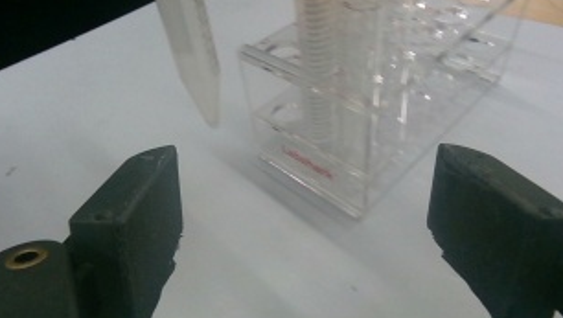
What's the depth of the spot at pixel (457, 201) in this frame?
around 9.1 cm

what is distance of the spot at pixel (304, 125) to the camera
around 19.7 cm

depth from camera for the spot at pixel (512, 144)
around 23.3 cm

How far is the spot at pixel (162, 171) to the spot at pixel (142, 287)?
around 2.6 cm

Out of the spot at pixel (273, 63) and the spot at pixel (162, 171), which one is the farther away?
the spot at pixel (273, 63)

